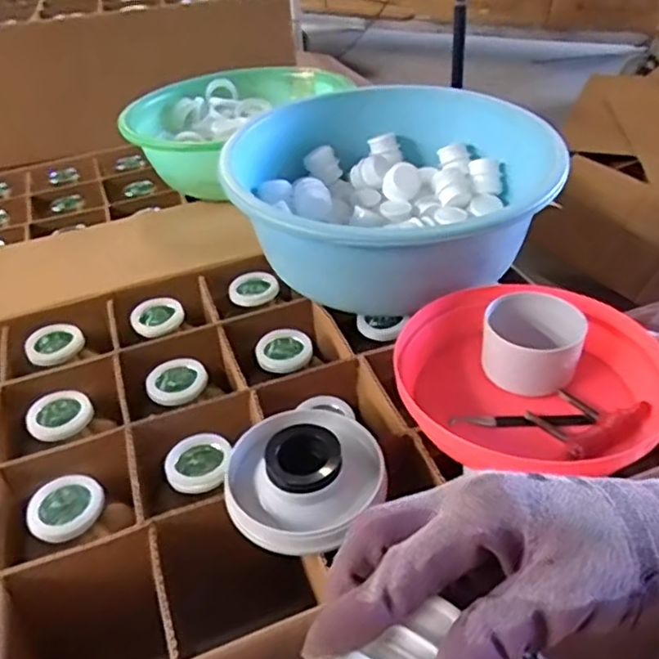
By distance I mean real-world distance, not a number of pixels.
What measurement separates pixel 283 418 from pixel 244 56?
1033 millimetres

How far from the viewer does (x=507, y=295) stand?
0.625 meters

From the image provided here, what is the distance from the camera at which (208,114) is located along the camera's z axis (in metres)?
1.104

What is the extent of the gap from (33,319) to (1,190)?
494 mm

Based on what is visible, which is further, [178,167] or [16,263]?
[178,167]

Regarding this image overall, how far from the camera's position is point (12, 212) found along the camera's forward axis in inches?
40.59

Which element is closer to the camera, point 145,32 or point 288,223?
point 288,223

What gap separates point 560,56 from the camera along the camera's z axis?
259.1 centimetres

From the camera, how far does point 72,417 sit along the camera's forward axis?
0.627 meters

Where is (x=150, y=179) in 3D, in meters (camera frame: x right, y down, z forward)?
(-0.299, -0.251, 1.090)

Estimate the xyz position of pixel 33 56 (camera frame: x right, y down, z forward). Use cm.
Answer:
(-55.7, -51.3, 122.6)

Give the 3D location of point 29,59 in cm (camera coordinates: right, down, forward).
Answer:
(-56.4, -50.7, 122.3)

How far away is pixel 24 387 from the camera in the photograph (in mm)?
657

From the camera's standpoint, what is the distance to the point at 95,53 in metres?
1.276

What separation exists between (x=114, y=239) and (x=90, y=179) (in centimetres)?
28.2

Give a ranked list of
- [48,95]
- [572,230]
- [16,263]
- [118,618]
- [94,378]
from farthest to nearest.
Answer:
1. [572,230]
2. [48,95]
3. [16,263]
4. [94,378]
5. [118,618]

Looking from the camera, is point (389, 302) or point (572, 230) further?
point (572, 230)

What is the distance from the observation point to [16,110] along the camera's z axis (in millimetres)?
1240

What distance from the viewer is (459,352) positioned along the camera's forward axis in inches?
24.22

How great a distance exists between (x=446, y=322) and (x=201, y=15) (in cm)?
98.3

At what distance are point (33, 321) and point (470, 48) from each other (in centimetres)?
244.3

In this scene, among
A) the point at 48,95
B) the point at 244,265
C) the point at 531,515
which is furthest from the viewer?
the point at 48,95

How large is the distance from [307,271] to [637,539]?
472 mm
